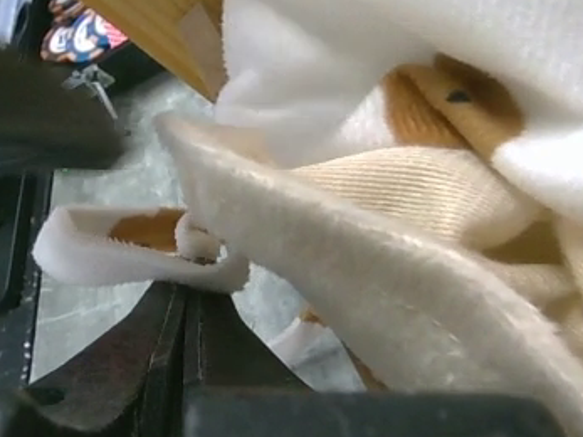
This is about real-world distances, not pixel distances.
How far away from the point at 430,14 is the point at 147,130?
0.259 m

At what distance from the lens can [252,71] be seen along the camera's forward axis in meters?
0.120

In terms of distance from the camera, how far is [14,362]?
314 millimetres

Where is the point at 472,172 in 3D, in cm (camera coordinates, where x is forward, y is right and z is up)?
(8.8, 2.3, 0.6)

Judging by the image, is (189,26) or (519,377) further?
(189,26)

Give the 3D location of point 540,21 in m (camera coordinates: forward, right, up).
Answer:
(0.075, 0.027, 0.022)

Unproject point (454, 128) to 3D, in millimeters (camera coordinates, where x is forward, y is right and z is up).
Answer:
(94, 22, 13)

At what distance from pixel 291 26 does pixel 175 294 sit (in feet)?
0.167

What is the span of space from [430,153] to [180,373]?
0.146ft

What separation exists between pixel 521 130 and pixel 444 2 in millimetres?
18

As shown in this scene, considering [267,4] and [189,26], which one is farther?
[189,26]

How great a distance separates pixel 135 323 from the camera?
102mm

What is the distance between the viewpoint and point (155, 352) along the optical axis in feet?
0.298

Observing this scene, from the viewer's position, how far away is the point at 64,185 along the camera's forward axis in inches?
13.77

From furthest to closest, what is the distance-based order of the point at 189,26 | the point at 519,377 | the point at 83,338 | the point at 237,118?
1. the point at 83,338
2. the point at 189,26
3. the point at 237,118
4. the point at 519,377

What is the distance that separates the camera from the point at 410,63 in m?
0.099

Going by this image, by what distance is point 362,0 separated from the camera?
94 mm

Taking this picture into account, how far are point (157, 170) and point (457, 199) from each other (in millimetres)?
240

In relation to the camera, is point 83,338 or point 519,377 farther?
point 83,338

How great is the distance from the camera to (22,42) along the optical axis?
1.271 feet

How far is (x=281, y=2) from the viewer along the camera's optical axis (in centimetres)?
10.9

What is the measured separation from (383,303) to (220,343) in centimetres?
2.4

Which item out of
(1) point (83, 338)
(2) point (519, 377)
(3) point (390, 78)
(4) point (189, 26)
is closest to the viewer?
(2) point (519, 377)
